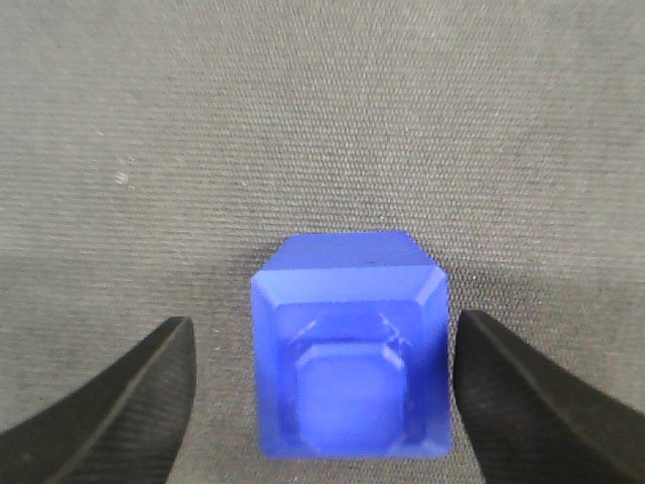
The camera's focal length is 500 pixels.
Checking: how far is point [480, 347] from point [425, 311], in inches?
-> 0.5 in
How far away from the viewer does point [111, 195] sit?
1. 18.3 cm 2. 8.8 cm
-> 1.
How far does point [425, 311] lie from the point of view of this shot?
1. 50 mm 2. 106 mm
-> 2.
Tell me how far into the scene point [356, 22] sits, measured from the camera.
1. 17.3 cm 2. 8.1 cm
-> 1.
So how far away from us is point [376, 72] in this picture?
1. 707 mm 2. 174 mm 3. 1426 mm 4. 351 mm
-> 2.
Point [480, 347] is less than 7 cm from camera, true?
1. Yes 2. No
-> 2.
